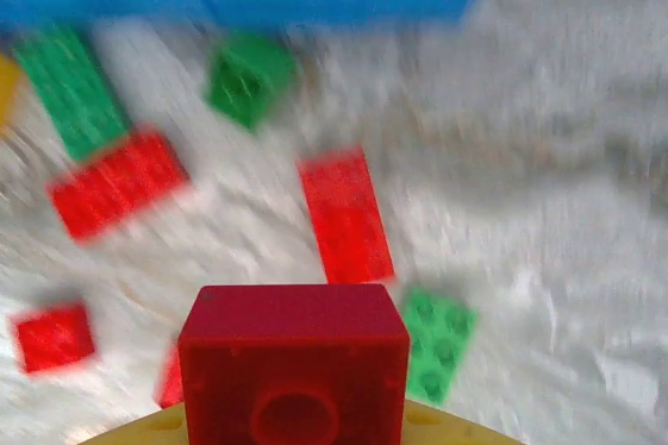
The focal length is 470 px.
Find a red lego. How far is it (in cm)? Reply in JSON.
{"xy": [293, 369], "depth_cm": 6.2}
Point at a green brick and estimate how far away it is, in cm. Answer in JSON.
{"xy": [61, 63], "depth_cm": 22.4}
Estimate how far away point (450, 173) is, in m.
0.229
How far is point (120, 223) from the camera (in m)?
0.245
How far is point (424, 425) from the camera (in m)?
0.077
